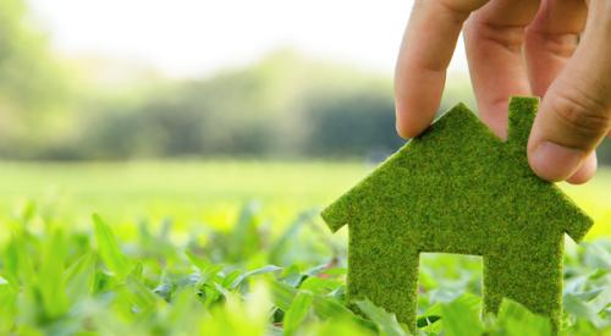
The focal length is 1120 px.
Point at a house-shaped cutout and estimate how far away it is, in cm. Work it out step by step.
Position in the image: (458, 215)
Endpoints: (329, 225), (578, 208)
Size in the image = sqrt((578 - 329)**2 + (225 - 208)**2) = 250 px
Actual size ~ 8.6 cm
Distance = focal length * actual size / size in the image = 1120 * 8.6 / 250 = 38.5 cm
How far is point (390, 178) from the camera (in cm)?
38.8
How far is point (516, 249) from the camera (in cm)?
38.2
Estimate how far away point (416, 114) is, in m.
0.399
